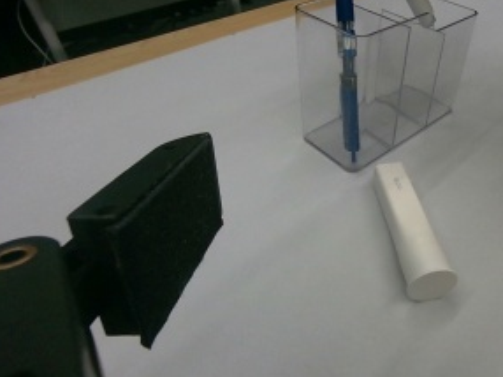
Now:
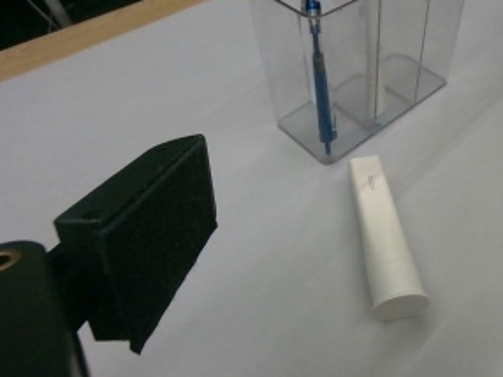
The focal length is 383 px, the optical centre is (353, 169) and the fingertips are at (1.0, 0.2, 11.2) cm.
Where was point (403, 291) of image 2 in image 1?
[436, 267]
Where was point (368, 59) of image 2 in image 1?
[392, 82]
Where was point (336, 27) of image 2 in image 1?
[366, 53]
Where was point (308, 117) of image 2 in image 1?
[335, 131]
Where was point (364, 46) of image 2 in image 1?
[389, 71]
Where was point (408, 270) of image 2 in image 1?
[438, 251]
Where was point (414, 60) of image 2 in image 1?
[422, 91]
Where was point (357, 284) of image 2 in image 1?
[389, 270]
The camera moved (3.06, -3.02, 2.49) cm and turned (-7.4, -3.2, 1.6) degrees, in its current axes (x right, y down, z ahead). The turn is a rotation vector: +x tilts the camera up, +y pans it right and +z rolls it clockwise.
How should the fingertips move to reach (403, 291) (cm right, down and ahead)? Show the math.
In image 1: (436, 267)
Lens distortion: small
Without the rotation = (436, 267) rotated by (7.4, 3.2, -1.6) degrees = (458, 214)
Parallax in y = 214 − 291 = -77 px
Pixels from centre = 214 − 169 = 45 px
Depth = (focal length × move down − pixels from centre × move ahead) ÷ parallax = (383 × (-3.02) − 45 × 2.49) ÷ (-77) = (-1156.66 − 112.05) ÷ (-77) = -1268.71 ÷ (-77) = 16.5 cm
Right of the camera = (x − centre x) × depth ÷ focal length = (403 − 353) × 16.5 ÷ 383 = 2.2 cm
Down from the camera = (y − centre y) × depth ÷ focal length = (291 − 169) × 16.5 ÷ 383 = 5.3 cm
Offset = (right, down, depth) − fingertips = (2.2, 5.3, 16.5) − (1.0, 0.2, 11.2) = (1.2, 5.1, 5.3) cm
Is that point where the fingertips would close? no
